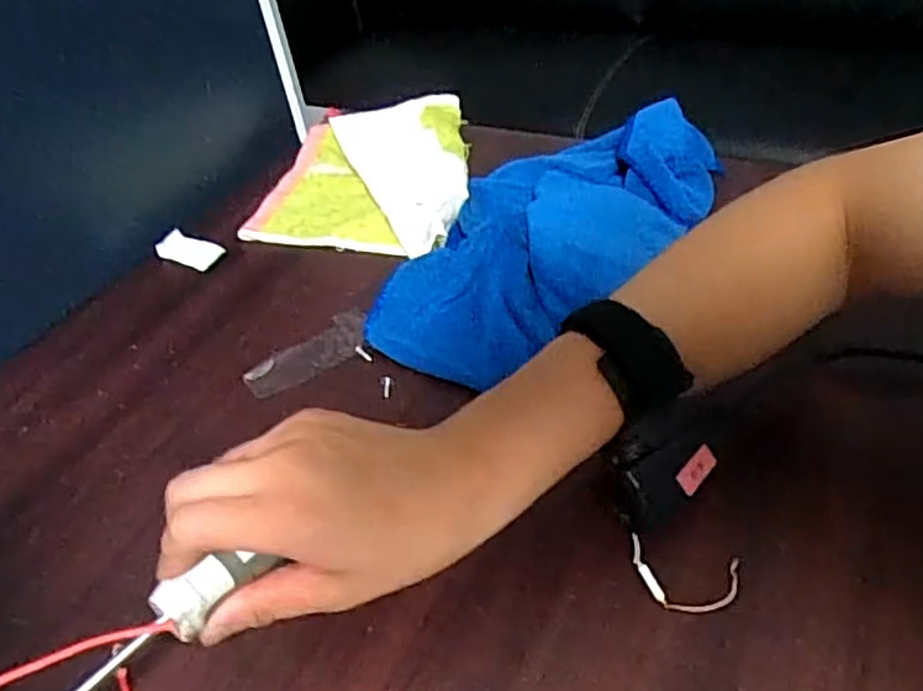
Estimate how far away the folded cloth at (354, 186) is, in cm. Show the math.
Opposite edges: (264, 198), (468, 197)
Actual span: about 17.1 cm
Span in the image = sqrt((468 - 264)^2 + (198 - 197)^2) = 204 px
Focal length: about 750 px
Distance = focal length * actual span / span in the image = 750 * 17.1 / 204 = 62.9 cm
